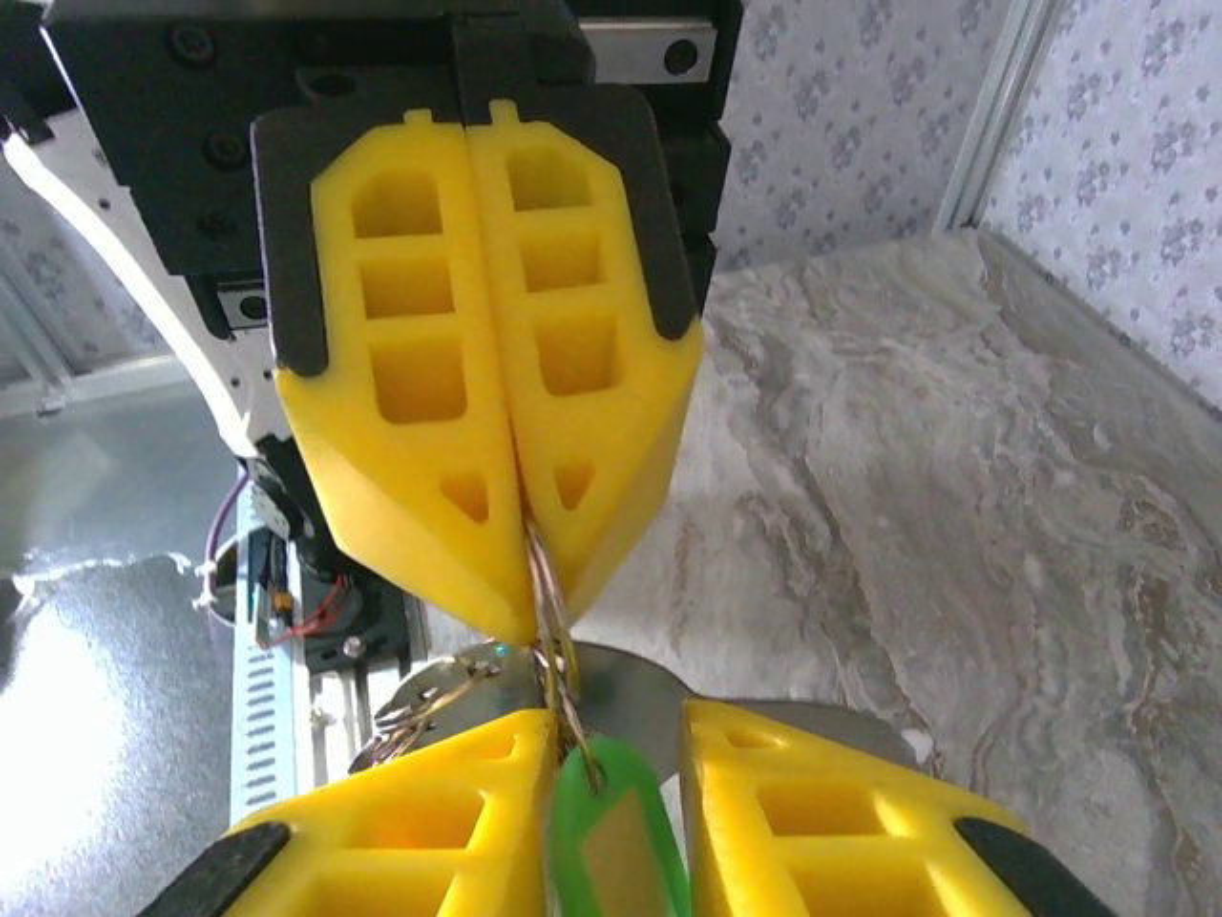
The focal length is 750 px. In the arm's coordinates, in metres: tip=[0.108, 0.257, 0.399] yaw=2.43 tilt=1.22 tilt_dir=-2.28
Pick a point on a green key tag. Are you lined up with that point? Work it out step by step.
Green key tag: at (617, 864)
Where the gripper would land if it went straight down: (622, 741)
Offset right in the picture ≈ -0.001 m
Offset up in the picture ≈ -0.014 m
Picture right, in the arm's axes = (cos(yaw), sin(yaw)) = (cos(2.43), sin(2.43)) = (-0.757, 0.653)
Picture up, in the arm's axes = (-sin(yaw), cos(yaw)) = (-0.653, -0.757)
Move = offset right × picture right + offset up × picture up = -0.001 × (-0.757, 0.653) + (-0.014) × (-0.653, -0.757) = (0.010, 0.010) m
Target = tip + move = (0.108, 0.257) + (0.010, 0.010) = (0.118, 0.267) m
Distance to move = √(0.010² + 0.010²) = 0.014 m
Lined up (within 0.02 m)? 0.014 < 0.02, so yes
